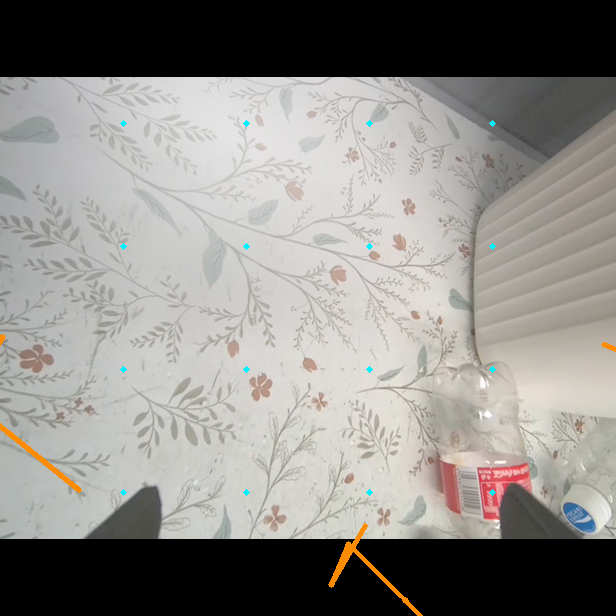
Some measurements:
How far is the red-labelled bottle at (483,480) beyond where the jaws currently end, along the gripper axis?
It's 9.8 cm.
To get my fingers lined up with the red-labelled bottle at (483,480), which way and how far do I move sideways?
My estimate is 10.8 cm to the right.
